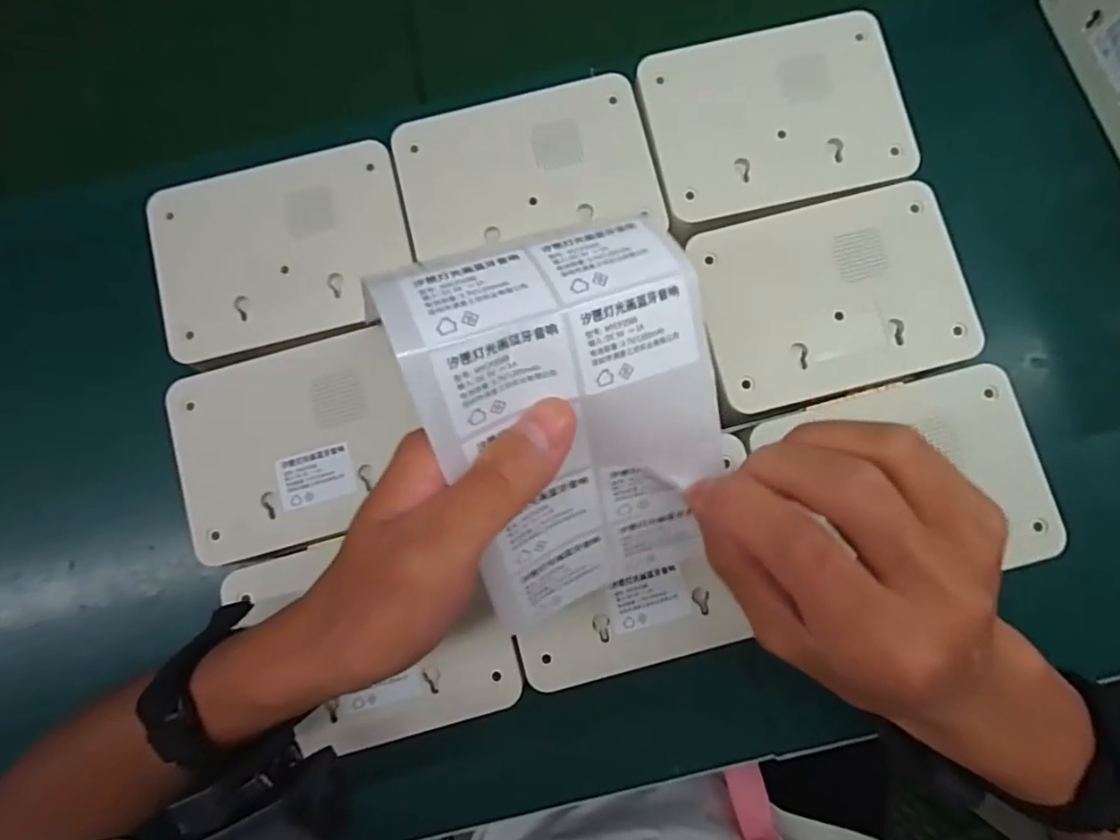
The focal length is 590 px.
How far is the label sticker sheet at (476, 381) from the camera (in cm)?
20.8
